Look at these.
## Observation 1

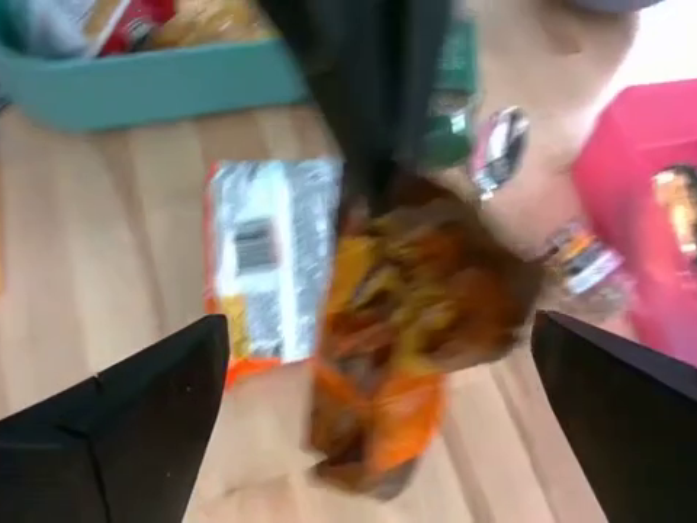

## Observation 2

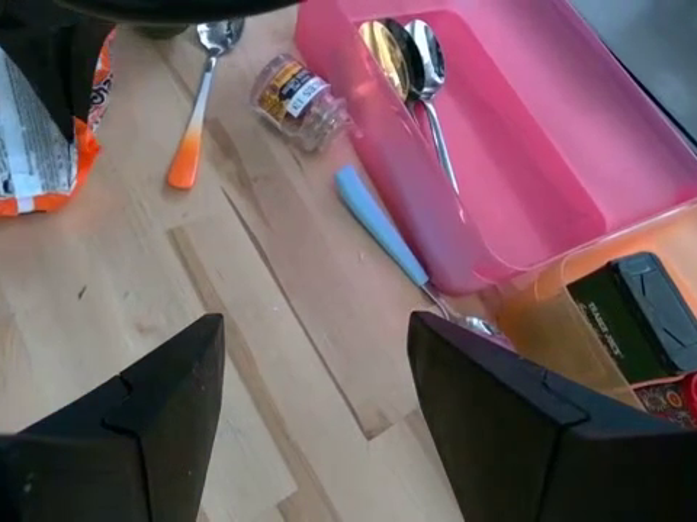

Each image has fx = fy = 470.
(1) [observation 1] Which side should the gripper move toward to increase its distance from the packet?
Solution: Right
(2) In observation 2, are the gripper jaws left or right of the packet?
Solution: Right
